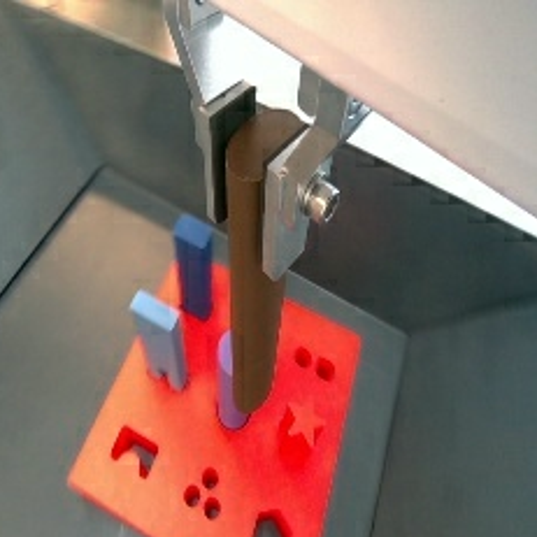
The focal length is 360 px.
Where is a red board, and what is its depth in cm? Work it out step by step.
Location: (205, 493)
Opposite edges: (119, 376), (331, 482)
Apparent size = sqrt((331 - 119)^2 + (482 - 376)^2) = 237 px
Real size ≈ 22.7 cm
Distance from the camera = focal length * real size / apparent size = 360 * 22.7 / 237 = 34.5 cm
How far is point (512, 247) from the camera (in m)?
0.369
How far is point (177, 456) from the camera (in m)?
0.348
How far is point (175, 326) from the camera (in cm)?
29.7
